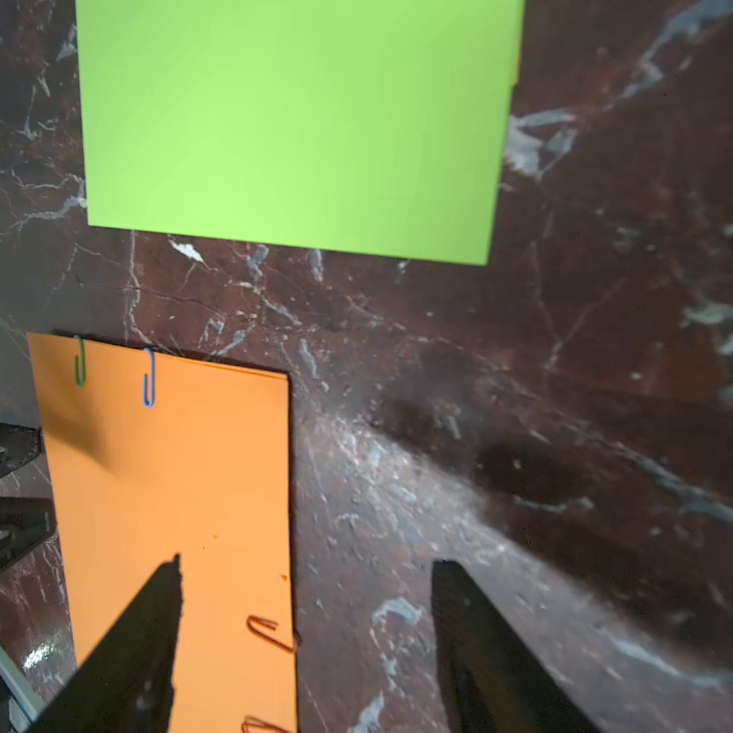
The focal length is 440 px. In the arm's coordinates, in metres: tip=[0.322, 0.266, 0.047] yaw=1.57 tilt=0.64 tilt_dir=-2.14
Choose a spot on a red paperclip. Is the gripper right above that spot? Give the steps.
Red paperclip: at (269, 633)
Spot straight below the gripper: (376, 508)
Offset right in the image: about -0.040 m
Offset up in the image: about -0.057 m
Image right, in the arm's axes = (cos(yaw), sin(yaw)) = (cos(1.57), sin(1.57)) = (0.001, 1.000)
Image up, in the arm's axes = (-sin(yaw), cos(yaw)) = (-1.000, 0.001)
Move = offset right * image right + offset up * image up = -0.040 * (0.001, 1.000) + (-0.057) * (-1.000, 0.001) = (0.057, -0.040) m
Target = tip + move = (0.322, 0.266) + (0.057, -0.040) = (0.379, 0.226) m
Length of the move = sqrt(0.057^2 + (-0.040)^2) = 0.070 m
Lined up (within 0.02 m)? 0.070 >= 0.02, so no
